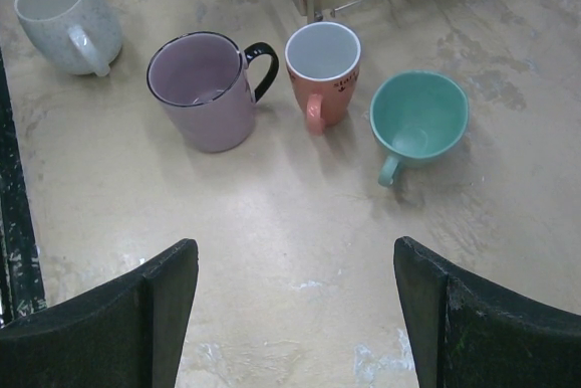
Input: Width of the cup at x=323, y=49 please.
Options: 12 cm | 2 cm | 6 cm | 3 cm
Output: 6 cm
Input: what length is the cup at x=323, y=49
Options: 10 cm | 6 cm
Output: 10 cm
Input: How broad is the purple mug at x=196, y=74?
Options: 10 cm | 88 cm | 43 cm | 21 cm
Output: 10 cm
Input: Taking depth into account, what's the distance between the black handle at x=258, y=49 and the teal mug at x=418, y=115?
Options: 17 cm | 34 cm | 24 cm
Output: 17 cm
